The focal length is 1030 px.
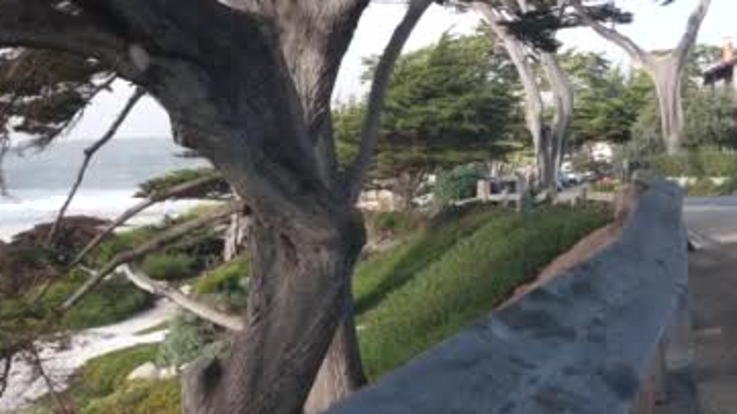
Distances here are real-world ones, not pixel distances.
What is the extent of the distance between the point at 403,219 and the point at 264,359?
71.0 ft

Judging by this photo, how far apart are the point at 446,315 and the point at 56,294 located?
5.85 meters

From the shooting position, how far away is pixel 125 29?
17.5 feet

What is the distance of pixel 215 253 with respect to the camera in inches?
1248

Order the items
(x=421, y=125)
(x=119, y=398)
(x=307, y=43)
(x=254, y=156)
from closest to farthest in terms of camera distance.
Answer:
(x=254, y=156) < (x=307, y=43) < (x=119, y=398) < (x=421, y=125)

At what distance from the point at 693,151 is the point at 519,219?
30.6 m

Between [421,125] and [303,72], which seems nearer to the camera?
[303,72]

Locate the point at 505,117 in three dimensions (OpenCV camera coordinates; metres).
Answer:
(4.18, -2.75, 31.75)

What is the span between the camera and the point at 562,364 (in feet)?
4.63

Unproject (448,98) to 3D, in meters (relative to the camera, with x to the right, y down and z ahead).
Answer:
(2.30, -3.13, 29.96)

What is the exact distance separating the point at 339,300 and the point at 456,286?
7371mm

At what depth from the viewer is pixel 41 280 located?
851cm

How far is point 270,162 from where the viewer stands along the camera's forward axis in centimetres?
617

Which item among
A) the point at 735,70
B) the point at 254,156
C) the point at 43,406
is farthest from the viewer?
the point at 735,70

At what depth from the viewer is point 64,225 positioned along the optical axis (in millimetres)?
9690

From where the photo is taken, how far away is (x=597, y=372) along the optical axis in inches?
58.0

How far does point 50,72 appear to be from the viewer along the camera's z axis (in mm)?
8610

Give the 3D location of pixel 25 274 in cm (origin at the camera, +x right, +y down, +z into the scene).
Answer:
(-286, 56, 848)

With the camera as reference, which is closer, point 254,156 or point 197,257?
point 254,156

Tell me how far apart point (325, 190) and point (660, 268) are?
13.8ft

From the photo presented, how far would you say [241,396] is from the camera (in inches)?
272

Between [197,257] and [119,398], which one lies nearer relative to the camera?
[119,398]

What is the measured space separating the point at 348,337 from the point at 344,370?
297 mm
